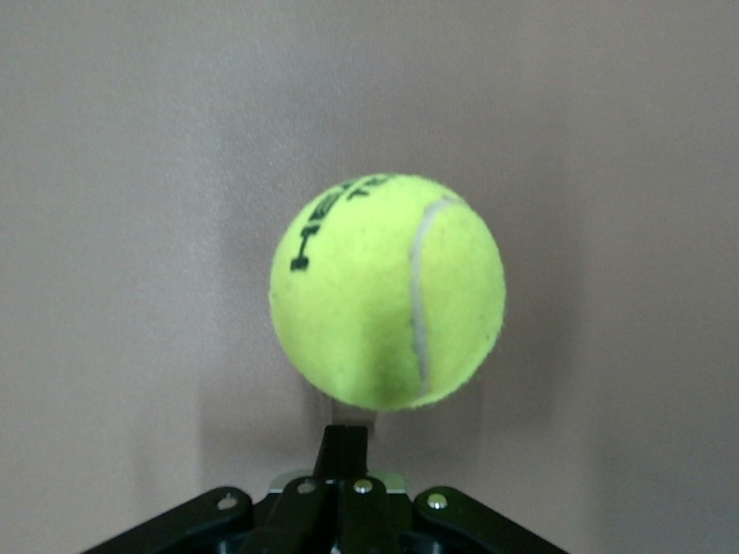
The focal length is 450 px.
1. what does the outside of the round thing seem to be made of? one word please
felt
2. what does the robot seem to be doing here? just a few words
reaching for a tennis ball
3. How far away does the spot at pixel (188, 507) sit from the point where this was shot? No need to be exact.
~108 millimetres
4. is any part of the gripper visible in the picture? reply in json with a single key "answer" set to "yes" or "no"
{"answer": "yes"}
